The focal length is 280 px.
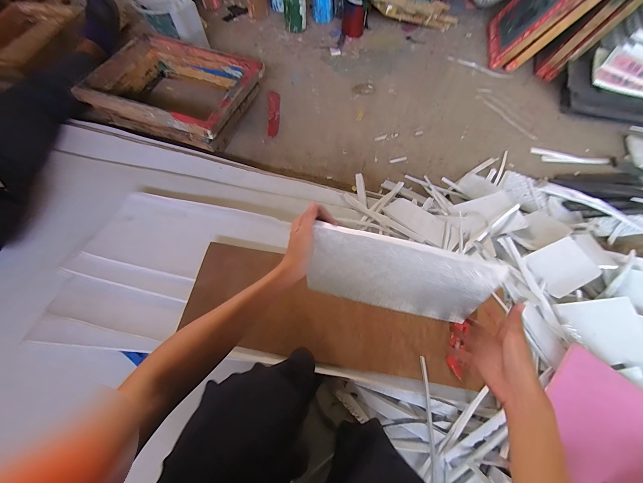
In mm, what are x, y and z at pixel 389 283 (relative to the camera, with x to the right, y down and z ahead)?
(108, 66, 447)

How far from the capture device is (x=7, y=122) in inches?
32.50

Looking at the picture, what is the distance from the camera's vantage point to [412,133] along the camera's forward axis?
1.052 meters

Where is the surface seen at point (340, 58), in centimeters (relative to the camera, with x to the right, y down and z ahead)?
(8.5, -82.6, 128.5)

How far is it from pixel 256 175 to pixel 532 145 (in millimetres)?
971

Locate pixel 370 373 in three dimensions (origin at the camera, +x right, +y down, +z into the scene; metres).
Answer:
(0.100, 0.268, 0.578)

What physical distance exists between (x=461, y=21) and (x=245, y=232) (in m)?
1.478

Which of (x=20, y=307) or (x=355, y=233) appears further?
(x=20, y=307)

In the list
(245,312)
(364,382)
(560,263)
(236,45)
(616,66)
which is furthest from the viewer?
(236,45)

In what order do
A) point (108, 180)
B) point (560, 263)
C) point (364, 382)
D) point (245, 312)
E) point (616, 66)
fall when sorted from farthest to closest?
1. point (616, 66)
2. point (108, 180)
3. point (560, 263)
4. point (364, 382)
5. point (245, 312)

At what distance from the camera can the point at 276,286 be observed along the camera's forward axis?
1.280 feet

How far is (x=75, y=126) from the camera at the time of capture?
3.120 feet

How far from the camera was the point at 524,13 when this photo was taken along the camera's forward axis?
1.145 meters

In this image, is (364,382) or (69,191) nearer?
(364,382)

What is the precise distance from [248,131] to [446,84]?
32.62 inches

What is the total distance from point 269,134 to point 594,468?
1.161 m

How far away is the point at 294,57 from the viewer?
1275 mm

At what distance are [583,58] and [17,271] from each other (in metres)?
1.957

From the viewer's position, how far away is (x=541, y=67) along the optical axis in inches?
46.48

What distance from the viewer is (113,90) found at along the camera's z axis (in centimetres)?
100.4

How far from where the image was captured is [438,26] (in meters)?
1.329

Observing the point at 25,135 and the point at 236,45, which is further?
the point at 236,45

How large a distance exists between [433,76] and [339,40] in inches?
19.26
